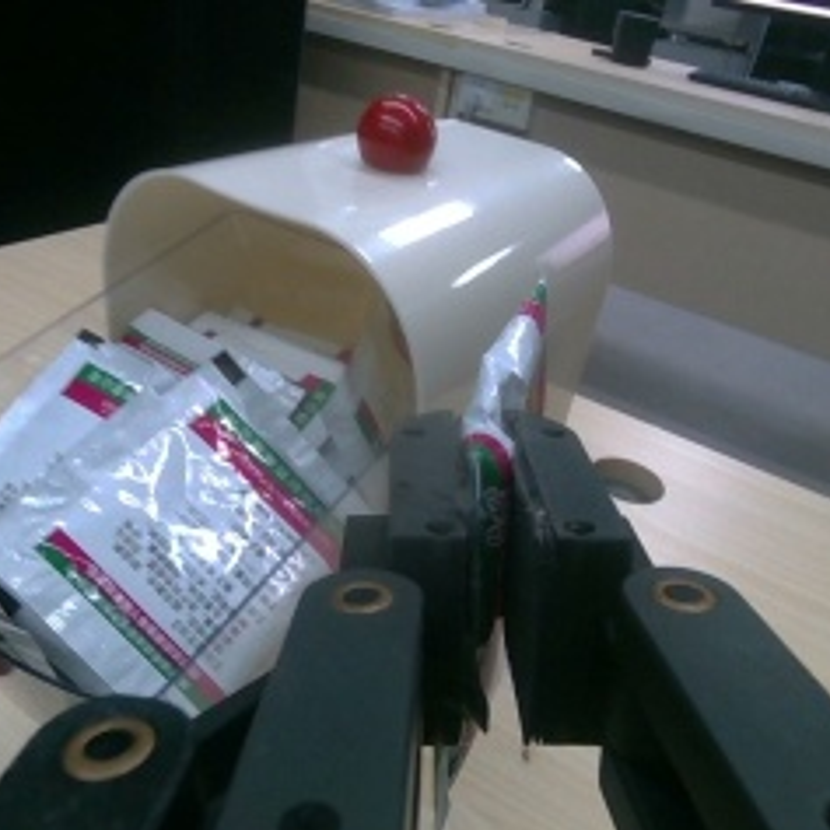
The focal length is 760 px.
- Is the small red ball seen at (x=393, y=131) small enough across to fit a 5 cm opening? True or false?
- true
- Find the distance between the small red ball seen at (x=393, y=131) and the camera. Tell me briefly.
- Maybe 23.5 cm.
